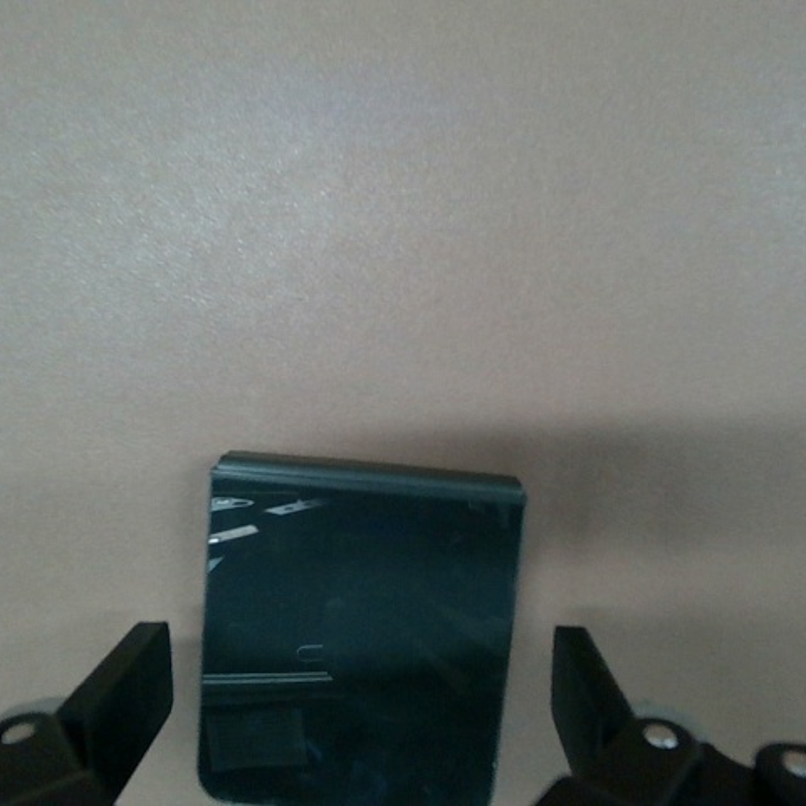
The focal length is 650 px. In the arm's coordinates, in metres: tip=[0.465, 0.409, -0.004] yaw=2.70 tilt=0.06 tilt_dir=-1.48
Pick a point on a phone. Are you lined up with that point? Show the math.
Phone: at (360, 630)
Where the gripper would land: (367, 642)
Gap right in the image ~ -0.001 m
Gap up in the image ~ 0.007 m
Image right, in the arm's axes = (cos(yaw), sin(yaw)) = (cos(2.70), sin(2.70)) = (-0.904, 0.427)
Image up, in the arm's axes = (-sin(yaw), cos(yaw)) = (-0.427, -0.904)
Move = gap right * image right + gap up * image up = -0.001 * (-0.904, 0.427) + 0.007 * (-0.427, -0.904) = (-0.002, -0.007) m
Target = tip + move = (0.465, 0.409) + (-0.002, -0.007) = (0.463, 0.402) m
Distance to move = sqrt((-0.002)**2 + (-0.007)**2) = 0.007 m
Lined up (within 0.02 m)? 0.007 < 0.02, so yes
